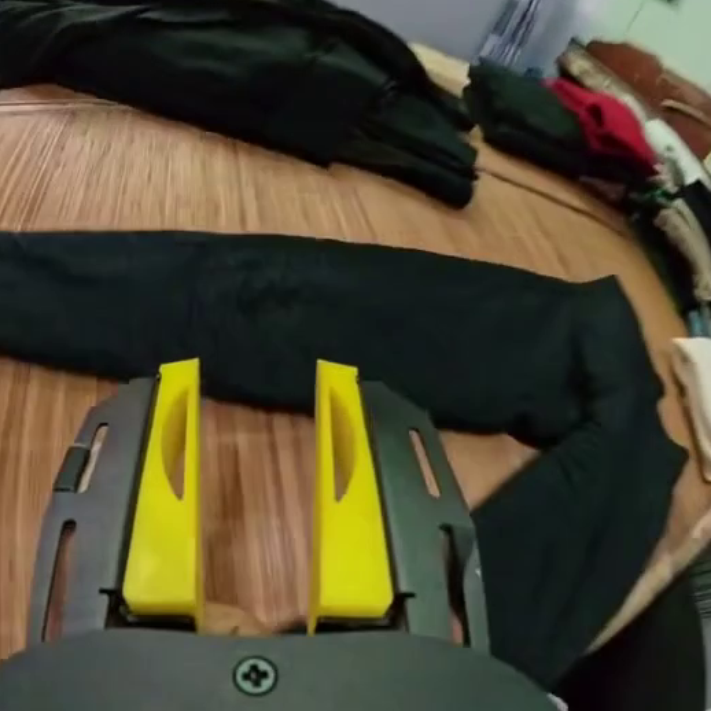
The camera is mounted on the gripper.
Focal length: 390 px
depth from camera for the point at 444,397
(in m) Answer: 0.411
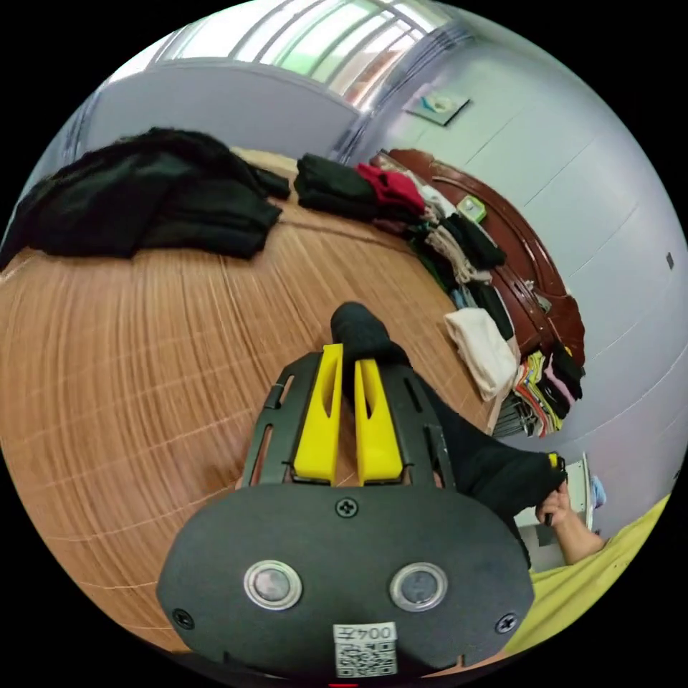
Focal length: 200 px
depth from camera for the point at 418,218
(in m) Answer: 0.935
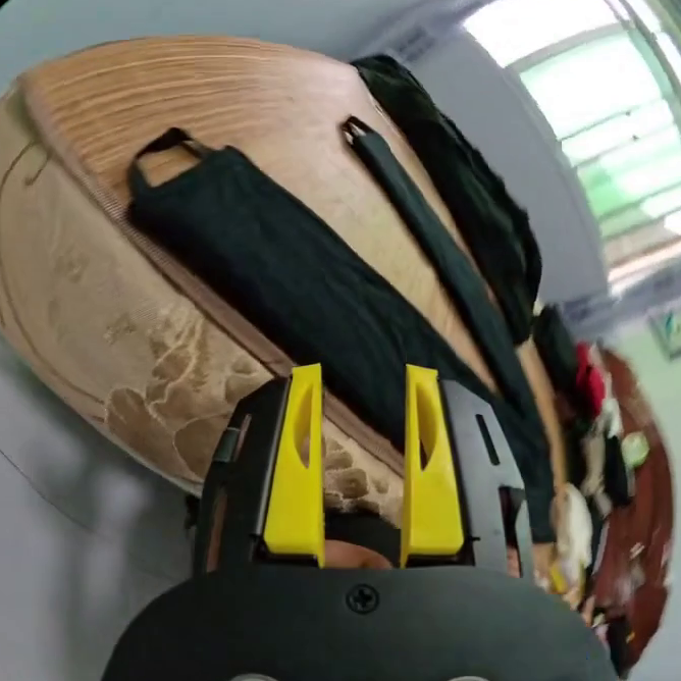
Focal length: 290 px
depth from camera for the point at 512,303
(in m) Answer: 0.837
